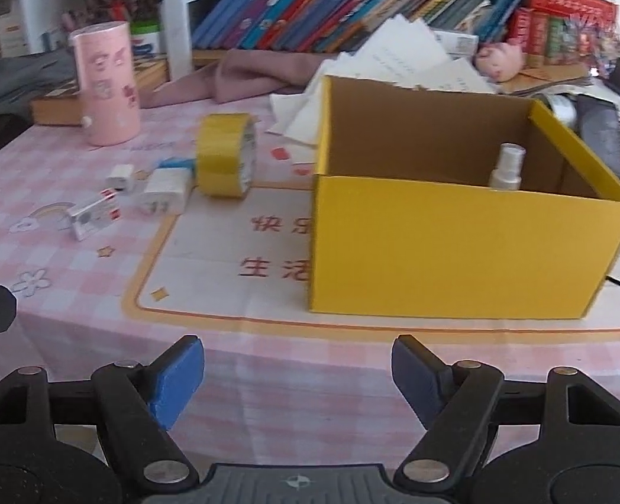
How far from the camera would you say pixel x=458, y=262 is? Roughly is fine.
294 mm
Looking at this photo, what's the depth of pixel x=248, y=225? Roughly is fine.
419 mm
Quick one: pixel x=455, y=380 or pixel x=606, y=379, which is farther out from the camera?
pixel x=606, y=379
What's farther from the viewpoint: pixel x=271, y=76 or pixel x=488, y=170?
pixel x=271, y=76
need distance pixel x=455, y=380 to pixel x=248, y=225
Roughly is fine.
341 mm
